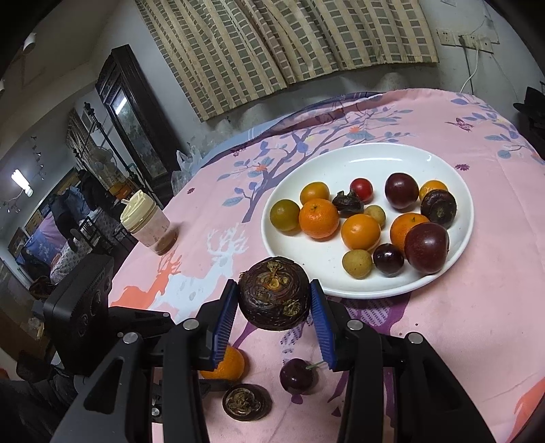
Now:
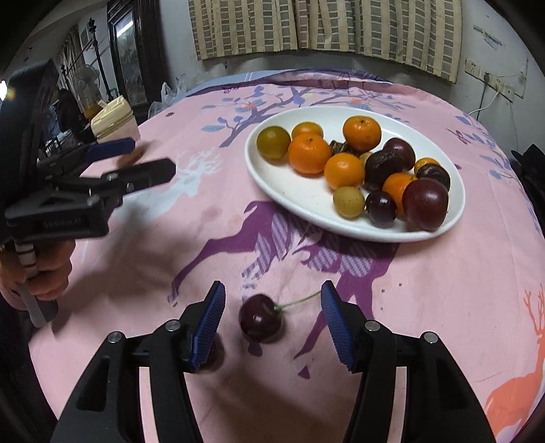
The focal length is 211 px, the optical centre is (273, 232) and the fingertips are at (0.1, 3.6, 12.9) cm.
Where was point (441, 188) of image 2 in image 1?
[438, 228]
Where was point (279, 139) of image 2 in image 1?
[288, 213]
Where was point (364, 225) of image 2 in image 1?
[377, 279]
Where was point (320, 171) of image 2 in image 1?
[331, 233]
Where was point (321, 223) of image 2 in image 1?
[338, 294]
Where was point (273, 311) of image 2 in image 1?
[306, 369]
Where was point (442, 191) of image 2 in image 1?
[438, 231]
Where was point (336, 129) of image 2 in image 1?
[341, 175]
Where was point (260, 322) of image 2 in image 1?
[297, 379]
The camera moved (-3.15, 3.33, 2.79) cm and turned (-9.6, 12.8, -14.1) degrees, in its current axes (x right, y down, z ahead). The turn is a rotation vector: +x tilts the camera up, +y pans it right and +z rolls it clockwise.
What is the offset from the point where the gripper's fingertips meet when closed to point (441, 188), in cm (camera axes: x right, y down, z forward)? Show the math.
Match in image 1: (438, 228)
Lens distortion: too large to triangulate
Depth ~ 11.0 cm
Right of the camera ~ 11.8 cm
Down from the camera ~ -3.1 cm
From the fingertips = (right, down, depth) - fingertips = (11.8, -3.1, 11.0) - (0.1, 3.6, 12.9) = (11.7, -6.7, -1.9) cm
Is that point where the fingertips would close? no
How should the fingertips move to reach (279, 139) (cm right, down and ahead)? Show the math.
Match in image 1: (288, 213)
Lens distortion: too large to triangulate
Depth ~ 20.2 cm
Right of the camera ~ 0.5 cm
Down from the camera ~ -9.6 cm
From the fingertips = (right, down, depth) - fingertips = (0.5, -9.6, 20.2) - (0.1, 3.6, 12.9) = (0.4, -13.2, 7.3) cm
Is that point where the fingertips would close? no
